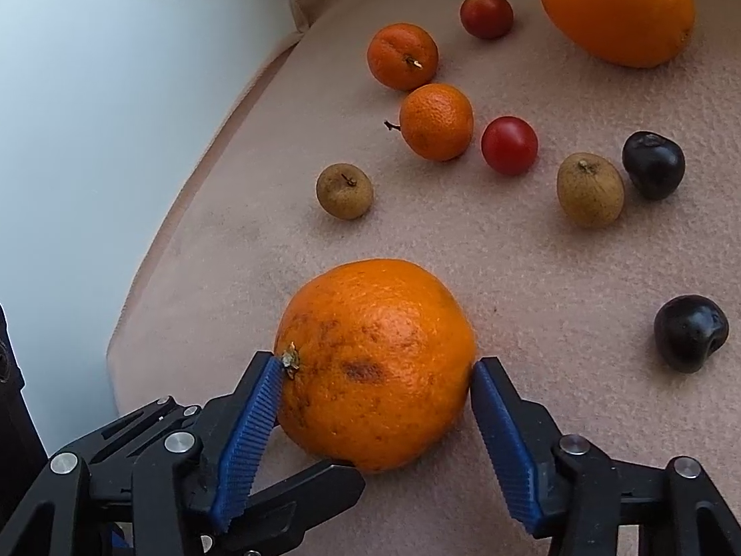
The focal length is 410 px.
Verify: width of the big blemished orange near (376, 365) > 20 millimetres?
[a] No
[b] Yes
[b]
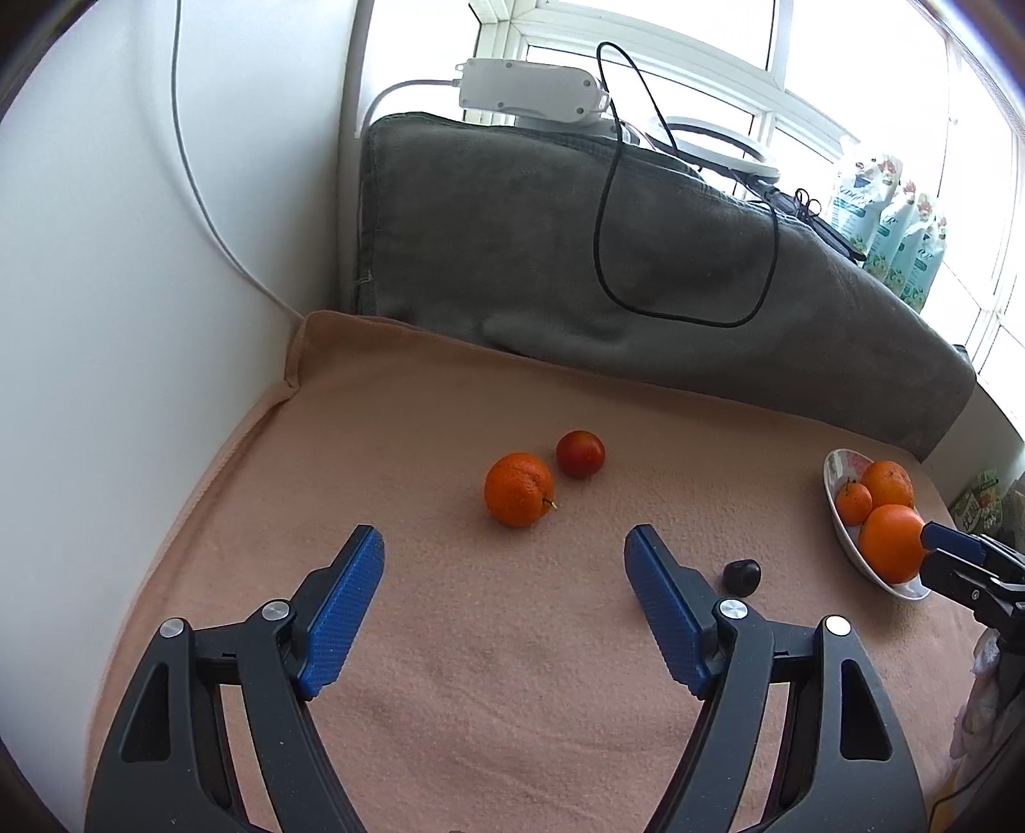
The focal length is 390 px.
Verify: width of the red plum near (580, 454) > 20 millimetres?
[a] No
[b] Yes
[b]
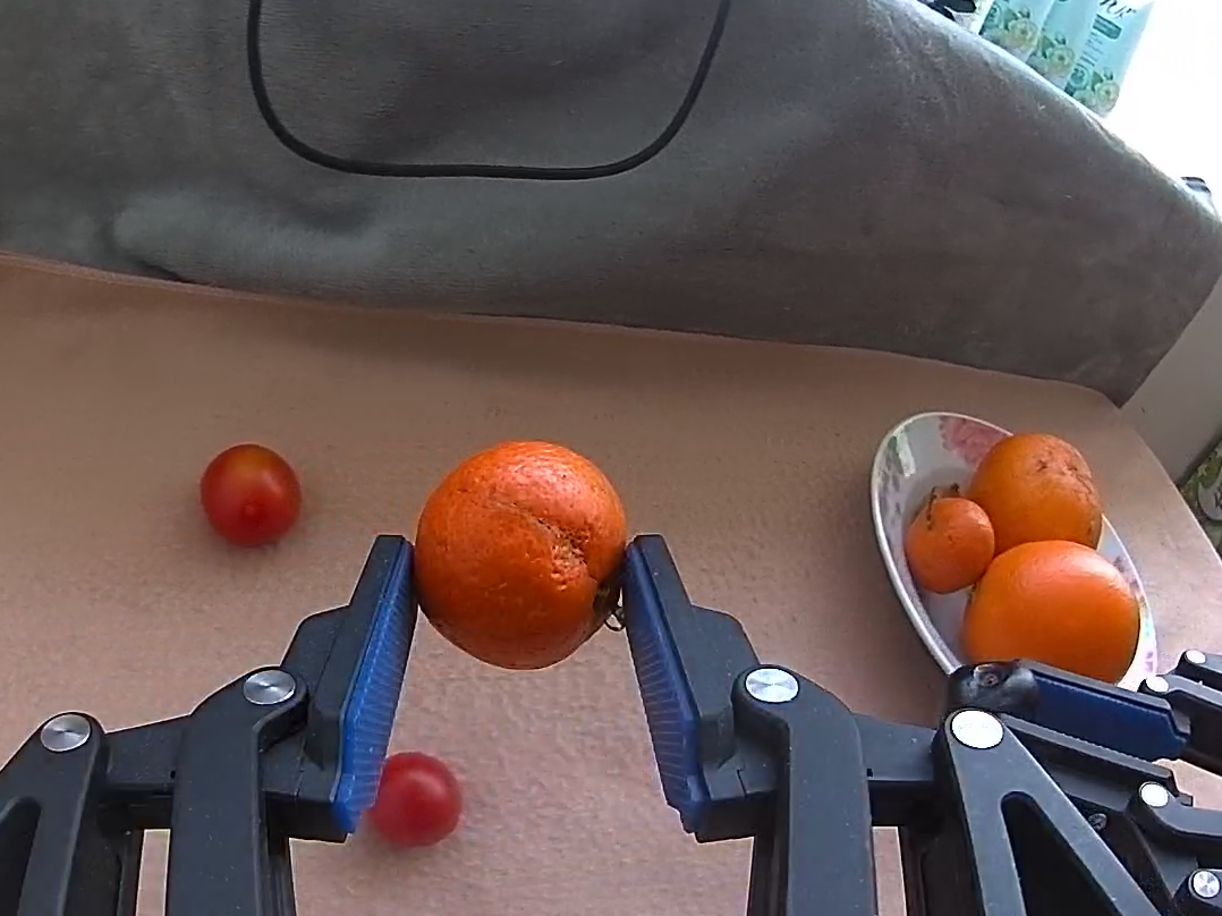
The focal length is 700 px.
Verify: width of the orange near (522, 550) > 59 millimetres?
[a] Yes
[b] No
[b]
